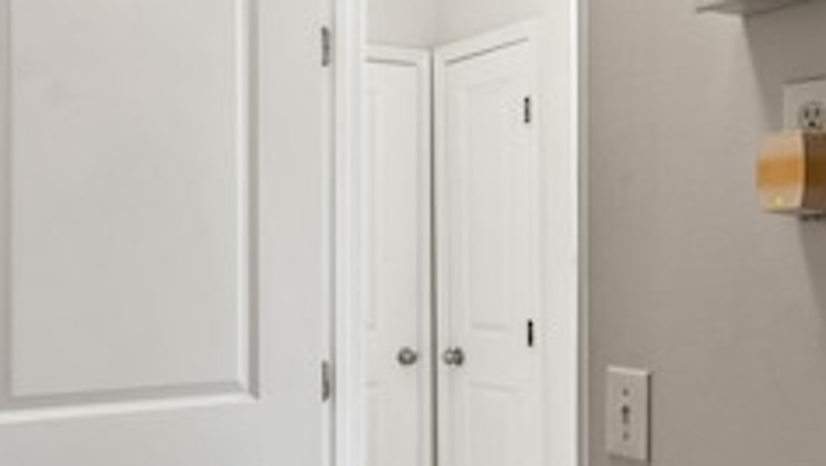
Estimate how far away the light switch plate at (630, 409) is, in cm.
130.3
